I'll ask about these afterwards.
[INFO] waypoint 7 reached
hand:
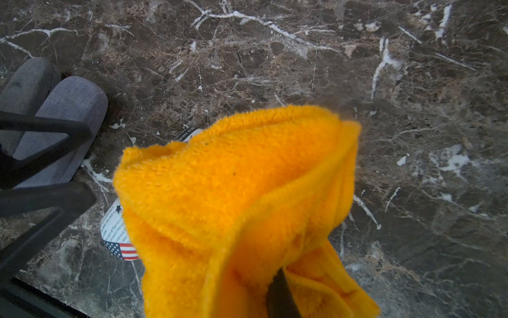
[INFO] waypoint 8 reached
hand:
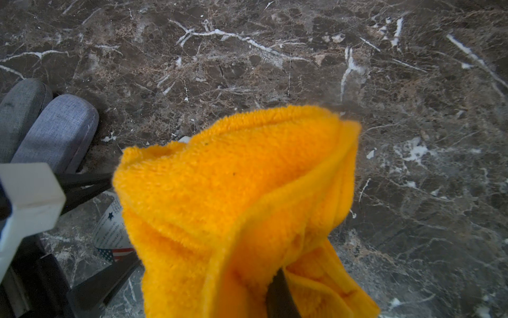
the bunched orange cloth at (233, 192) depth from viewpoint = 66mm
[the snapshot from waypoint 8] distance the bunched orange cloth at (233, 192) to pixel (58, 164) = 296mm
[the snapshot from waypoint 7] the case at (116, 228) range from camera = 186mm
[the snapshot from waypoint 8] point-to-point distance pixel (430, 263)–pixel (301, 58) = 255mm
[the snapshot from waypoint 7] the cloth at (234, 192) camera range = 65mm
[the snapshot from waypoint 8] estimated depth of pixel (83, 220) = 241mm
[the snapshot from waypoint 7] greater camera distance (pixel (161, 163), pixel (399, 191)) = pixel (399, 191)
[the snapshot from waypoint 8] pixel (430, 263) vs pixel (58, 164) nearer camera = pixel (430, 263)
